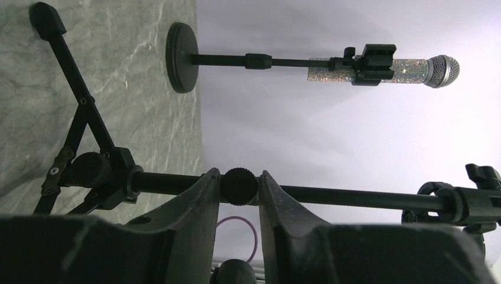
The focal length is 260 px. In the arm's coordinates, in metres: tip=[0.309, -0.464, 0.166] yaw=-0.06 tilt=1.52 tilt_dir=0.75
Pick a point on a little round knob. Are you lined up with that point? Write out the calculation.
Little round knob: at (239, 186)
Going straight down, the gripper lands at: (236, 173)
Error right in the image ≈ -0.007 m
Error up in the image ≈ -0.005 m
Image right, in the arm's axes = (cos(yaw), sin(yaw)) = (cos(-0.06), sin(-0.06)) = (0.998, -0.060)
Image up, in the arm's axes = (-sin(yaw), cos(yaw)) = (0.060, 0.998)
Move = error right × image right + error up × image up = -0.007 × (0.998, -0.060) + (-0.005) × (0.060, 0.998) = (-0.007, -0.005) m
Target = tip + move = (0.309, -0.464) + (-0.007, -0.005) = (0.302, -0.469) m
Distance to move = √((-0.007)² + (-0.005)²) = 0.009 m
Lined up (within 0.02 m)? 0.009 < 0.02, so yes
